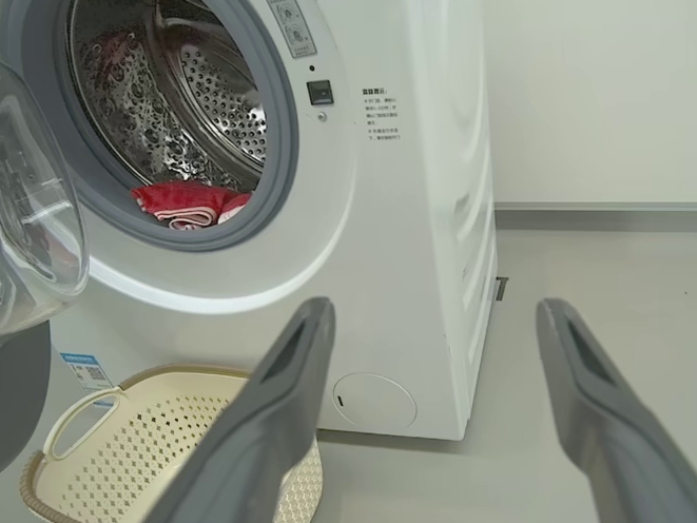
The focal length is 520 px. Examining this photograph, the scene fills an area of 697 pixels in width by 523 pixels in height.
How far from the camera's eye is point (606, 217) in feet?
3.91

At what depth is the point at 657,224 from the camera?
1.12m

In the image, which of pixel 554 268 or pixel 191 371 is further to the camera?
pixel 554 268

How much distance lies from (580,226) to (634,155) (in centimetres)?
22.9

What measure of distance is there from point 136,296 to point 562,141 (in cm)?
81.1

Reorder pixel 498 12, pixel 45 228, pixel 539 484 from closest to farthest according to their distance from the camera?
pixel 45 228 → pixel 539 484 → pixel 498 12

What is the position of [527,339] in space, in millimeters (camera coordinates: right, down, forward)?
(306, 130, 861)

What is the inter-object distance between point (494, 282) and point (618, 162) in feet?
1.13

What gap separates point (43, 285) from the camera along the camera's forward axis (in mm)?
436

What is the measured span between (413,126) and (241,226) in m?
0.24

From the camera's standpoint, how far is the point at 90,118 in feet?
2.24

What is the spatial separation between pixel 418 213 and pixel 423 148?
64 mm

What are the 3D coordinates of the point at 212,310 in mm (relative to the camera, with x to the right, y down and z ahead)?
(-163, 60, 666)

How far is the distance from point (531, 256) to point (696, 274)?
1.046 ft

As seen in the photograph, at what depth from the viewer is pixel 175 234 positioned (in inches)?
25.58

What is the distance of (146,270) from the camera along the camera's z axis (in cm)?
69.2

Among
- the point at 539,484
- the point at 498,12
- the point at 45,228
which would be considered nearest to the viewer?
the point at 45,228

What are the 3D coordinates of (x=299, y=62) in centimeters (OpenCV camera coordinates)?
(-4.1, -17.7, 49.4)

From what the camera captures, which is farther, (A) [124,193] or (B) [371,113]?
(A) [124,193]

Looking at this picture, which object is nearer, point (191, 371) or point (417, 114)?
point (417, 114)

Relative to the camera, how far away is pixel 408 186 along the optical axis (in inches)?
19.65

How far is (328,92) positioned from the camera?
0.50 meters

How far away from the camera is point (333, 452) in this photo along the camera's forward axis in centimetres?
71.7
